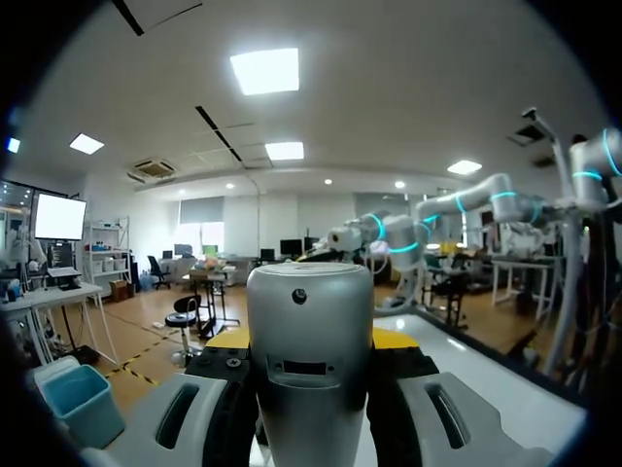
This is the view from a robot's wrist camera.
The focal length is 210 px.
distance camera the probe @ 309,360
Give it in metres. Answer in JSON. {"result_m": 0.066}
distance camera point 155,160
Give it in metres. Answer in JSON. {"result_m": 2.640}
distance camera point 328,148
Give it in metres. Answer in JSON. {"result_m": 3.192}
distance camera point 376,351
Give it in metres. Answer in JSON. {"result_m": 0.076}
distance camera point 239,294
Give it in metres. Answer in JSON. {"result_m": 4.260}
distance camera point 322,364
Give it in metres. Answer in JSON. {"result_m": 0.065}
